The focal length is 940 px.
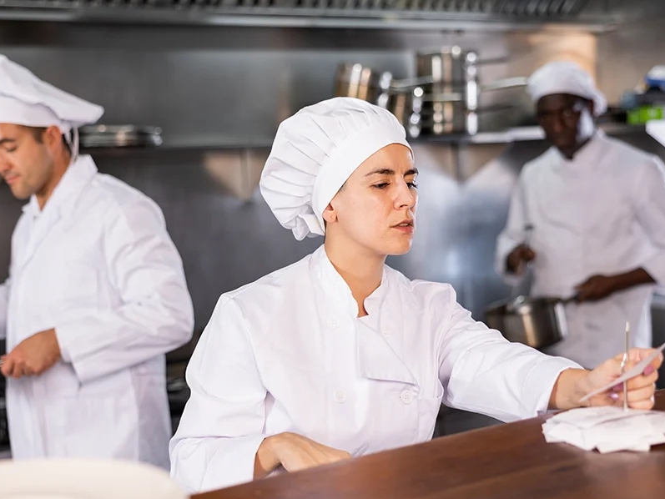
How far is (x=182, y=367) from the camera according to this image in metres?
3.43

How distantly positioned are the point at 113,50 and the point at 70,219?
1107 mm

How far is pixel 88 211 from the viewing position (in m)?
2.57

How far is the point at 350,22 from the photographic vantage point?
3.78m

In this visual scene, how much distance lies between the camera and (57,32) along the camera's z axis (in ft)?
11.0

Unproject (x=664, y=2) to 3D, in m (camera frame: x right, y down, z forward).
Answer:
(1.54, -1.14, 4.40)

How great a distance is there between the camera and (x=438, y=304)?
1839 millimetres

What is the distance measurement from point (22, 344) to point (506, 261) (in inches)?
78.6

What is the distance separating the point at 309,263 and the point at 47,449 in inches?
44.9

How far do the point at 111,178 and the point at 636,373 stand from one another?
5.80 feet

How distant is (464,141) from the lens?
12.8ft

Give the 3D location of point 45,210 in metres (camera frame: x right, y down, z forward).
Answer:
(-0.80, -0.11, 2.59)

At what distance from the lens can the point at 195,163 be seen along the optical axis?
3644 millimetres

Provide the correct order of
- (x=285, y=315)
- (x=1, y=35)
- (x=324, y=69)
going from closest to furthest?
(x=285, y=315) → (x=1, y=35) → (x=324, y=69)

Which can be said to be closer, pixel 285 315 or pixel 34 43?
pixel 285 315

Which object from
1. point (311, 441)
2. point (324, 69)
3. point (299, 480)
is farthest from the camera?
point (324, 69)

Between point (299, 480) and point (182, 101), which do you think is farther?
point (182, 101)

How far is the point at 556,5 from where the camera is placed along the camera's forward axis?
429 cm

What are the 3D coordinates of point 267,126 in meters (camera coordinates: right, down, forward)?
(-0.26, -0.50, 3.78)

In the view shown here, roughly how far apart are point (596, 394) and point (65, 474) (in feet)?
2.89

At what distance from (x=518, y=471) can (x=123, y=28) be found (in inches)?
110

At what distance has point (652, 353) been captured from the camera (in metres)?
1.35

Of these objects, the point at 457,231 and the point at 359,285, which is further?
the point at 457,231
